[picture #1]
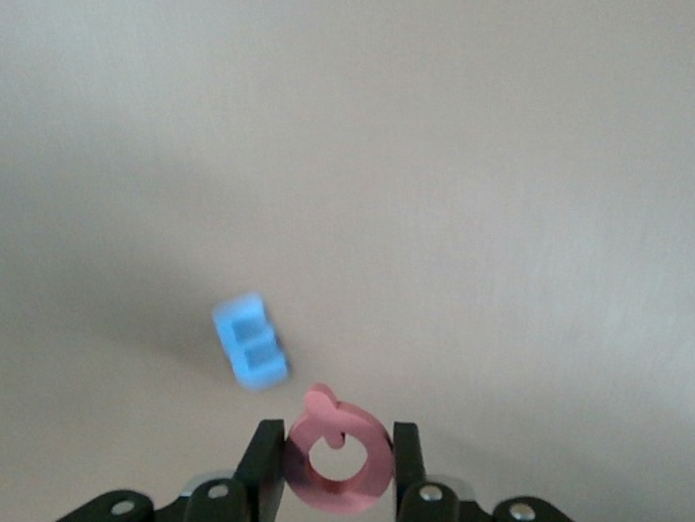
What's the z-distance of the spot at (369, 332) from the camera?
~24.9 cm
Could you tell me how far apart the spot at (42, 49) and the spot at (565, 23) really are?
~23.9 cm
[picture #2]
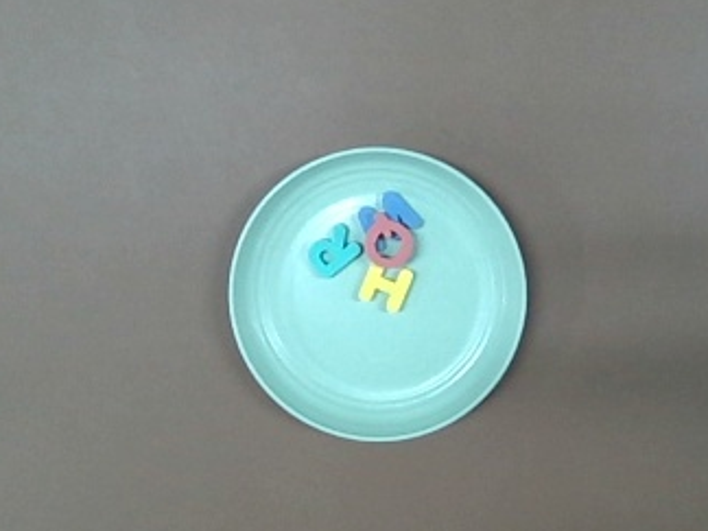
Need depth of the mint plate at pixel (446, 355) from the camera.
~58.8 cm
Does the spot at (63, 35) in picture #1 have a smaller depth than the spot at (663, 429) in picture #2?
yes
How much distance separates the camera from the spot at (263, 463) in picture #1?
~13.7 cm
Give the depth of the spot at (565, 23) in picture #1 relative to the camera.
~24.4 cm
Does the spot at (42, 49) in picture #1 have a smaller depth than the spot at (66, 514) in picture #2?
yes
